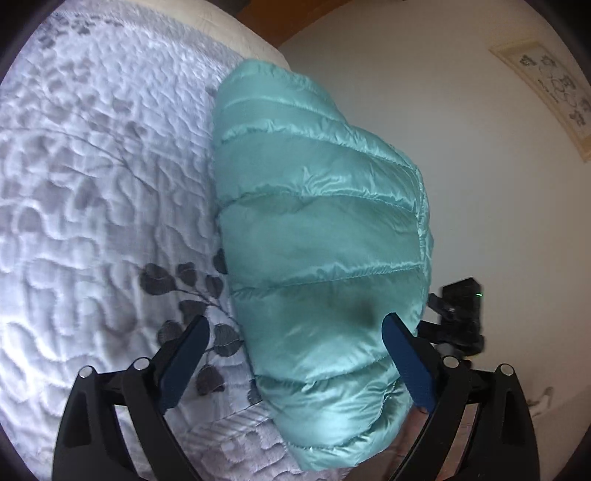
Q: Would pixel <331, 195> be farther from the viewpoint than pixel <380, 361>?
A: yep
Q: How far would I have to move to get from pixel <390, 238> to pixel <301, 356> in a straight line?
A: 10.4 cm
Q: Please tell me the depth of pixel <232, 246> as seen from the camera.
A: 13.8 cm
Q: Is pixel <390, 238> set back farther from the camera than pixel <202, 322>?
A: yep
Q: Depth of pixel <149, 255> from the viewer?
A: 11.7 cm
